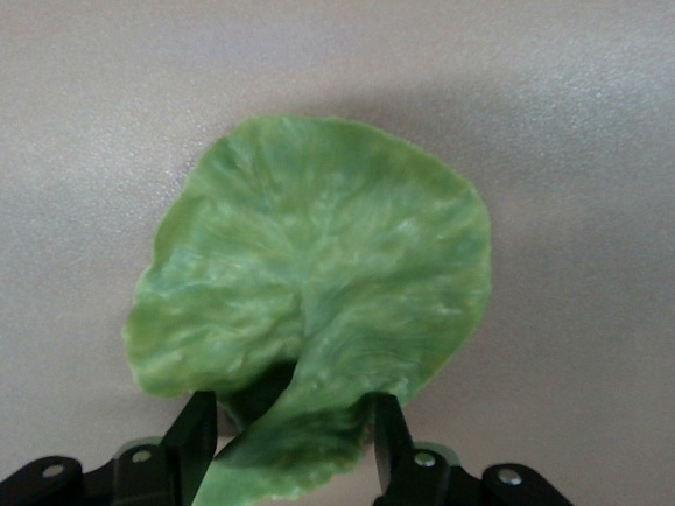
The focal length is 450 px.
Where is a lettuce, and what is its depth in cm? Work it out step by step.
Position in the image: (317, 275)
Edge pixels: (168, 212), (371, 391)
Span in pixels = √((371 − 168)² + (391 − 212)²) = 271 px
Real span ≈ 8.4 cm
Depth = focal length × real span ÷ span in pixels = 450 × 8.4 ÷ 271 = 13.9 cm
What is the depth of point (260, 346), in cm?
14.3
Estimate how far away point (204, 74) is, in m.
0.14
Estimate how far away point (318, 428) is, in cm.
14.6
